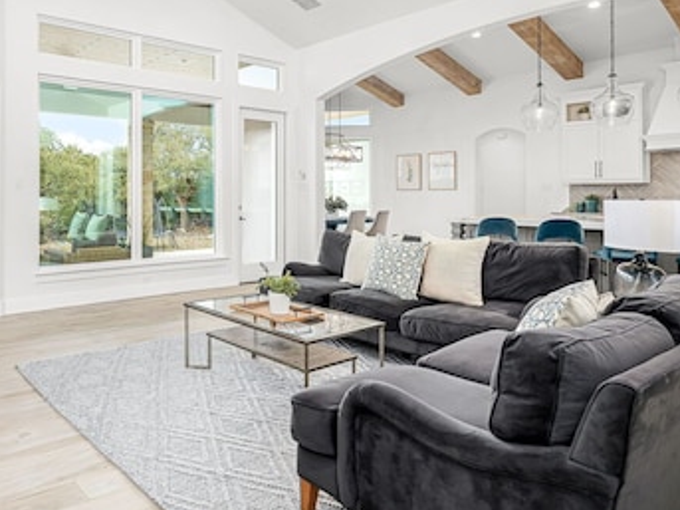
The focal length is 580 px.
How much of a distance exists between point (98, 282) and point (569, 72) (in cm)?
687

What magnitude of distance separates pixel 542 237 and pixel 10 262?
5.25 m

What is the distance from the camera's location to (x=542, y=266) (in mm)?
4272

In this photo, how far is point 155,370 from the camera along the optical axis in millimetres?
3715

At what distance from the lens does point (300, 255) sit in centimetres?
780

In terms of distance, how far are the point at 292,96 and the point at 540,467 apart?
666 centimetres

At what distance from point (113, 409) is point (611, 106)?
551cm

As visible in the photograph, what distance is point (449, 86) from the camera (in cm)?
987

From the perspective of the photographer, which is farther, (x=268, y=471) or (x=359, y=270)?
(x=359, y=270)

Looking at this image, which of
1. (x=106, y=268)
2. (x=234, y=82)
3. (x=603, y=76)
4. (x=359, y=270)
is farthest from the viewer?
(x=603, y=76)

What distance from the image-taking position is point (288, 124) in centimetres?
760

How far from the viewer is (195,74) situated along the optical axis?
21.4 ft

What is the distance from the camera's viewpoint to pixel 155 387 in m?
3.40

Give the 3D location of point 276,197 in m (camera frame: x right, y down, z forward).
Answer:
(-0.88, -0.78, 7.61)

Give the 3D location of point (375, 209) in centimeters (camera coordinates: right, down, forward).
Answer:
(59, -89, 1106)

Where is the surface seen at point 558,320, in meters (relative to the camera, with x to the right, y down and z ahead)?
(0.71, 0.21, 2.15)

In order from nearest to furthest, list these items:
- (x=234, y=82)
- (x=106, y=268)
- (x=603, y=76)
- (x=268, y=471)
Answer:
(x=268, y=471)
(x=106, y=268)
(x=234, y=82)
(x=603, y=76)

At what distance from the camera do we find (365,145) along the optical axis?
11381mm

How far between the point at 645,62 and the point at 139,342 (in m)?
7.35

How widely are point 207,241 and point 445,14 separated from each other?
144 inches

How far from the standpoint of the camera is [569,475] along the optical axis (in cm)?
158

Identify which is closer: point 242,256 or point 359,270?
point 359,270

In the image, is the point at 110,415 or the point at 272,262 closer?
the point at 110,415
